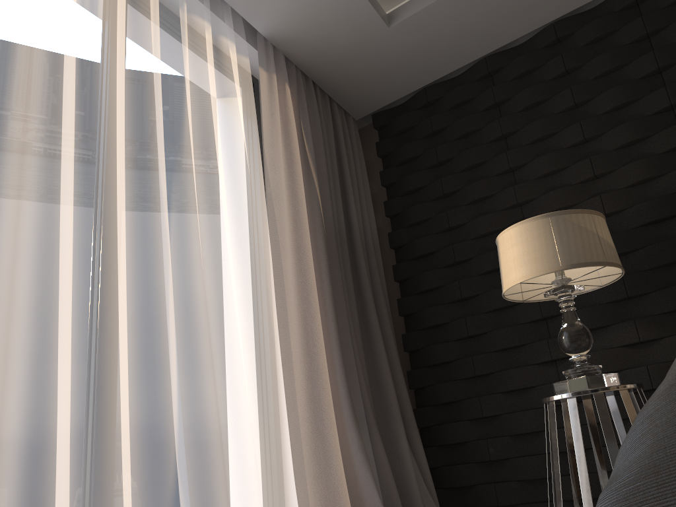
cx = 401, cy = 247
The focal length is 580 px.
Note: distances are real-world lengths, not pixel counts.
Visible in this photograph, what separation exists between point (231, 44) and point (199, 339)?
138 cm

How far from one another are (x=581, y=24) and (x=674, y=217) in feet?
3.73

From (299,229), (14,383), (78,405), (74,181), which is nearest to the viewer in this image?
(14,383)

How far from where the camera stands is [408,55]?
124 inches

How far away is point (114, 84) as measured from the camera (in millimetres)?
1856

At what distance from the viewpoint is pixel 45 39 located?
172cm

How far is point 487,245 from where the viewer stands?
3028mm

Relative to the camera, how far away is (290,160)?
279cm

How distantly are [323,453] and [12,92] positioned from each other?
1642 millimetres

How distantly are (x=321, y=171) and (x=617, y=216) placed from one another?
1472 mm

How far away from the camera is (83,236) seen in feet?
5.55

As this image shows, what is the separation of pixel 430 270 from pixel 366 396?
801mm

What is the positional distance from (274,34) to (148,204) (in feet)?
4.39

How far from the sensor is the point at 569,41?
3.01 meters

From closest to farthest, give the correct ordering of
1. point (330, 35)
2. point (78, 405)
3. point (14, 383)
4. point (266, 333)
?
point (14, 383) < point (78, 405) < point (266, 333) < point (330, 35)

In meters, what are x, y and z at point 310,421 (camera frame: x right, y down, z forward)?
(-0.37, 0.71, 2.38)

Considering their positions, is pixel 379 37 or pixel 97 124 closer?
pixel 97 124

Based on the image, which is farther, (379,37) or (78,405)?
(379,37)

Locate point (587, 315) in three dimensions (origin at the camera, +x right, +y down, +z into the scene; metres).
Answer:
(0.84, 0.31, 2.63)

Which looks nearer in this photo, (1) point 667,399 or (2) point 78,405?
(1) point 667,399

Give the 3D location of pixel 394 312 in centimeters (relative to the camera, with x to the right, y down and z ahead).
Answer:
(-4, 37, 333)

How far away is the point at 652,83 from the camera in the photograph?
8.92 feet

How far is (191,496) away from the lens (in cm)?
182
